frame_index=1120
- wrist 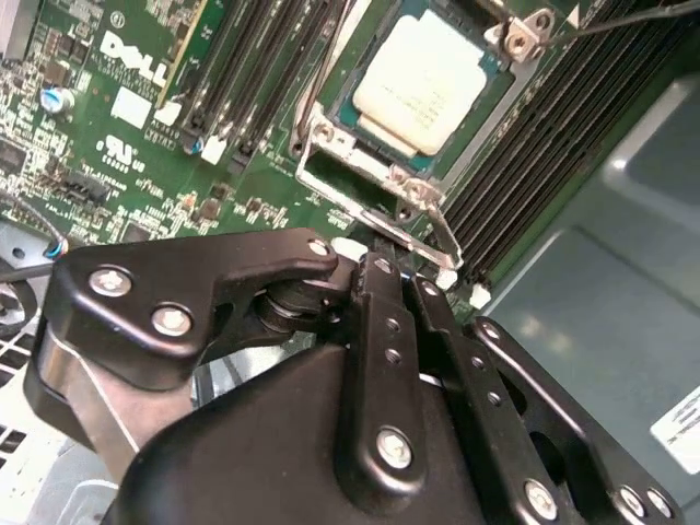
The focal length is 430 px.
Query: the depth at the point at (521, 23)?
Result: 0.167 meters
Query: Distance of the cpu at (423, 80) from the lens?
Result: 0.171 meters
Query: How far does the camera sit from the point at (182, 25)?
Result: 0.165 meters
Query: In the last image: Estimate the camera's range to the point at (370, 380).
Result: 0.073 meters
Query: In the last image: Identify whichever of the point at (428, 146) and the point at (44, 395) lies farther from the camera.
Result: The point at (428, 146)
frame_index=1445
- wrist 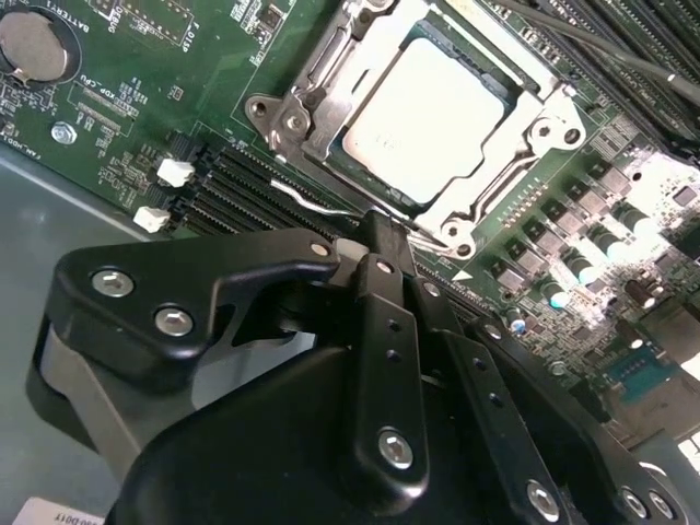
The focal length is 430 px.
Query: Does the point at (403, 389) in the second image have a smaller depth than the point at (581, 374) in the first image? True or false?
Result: True
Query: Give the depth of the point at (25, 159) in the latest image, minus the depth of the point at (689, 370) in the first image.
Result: 0.030 meters
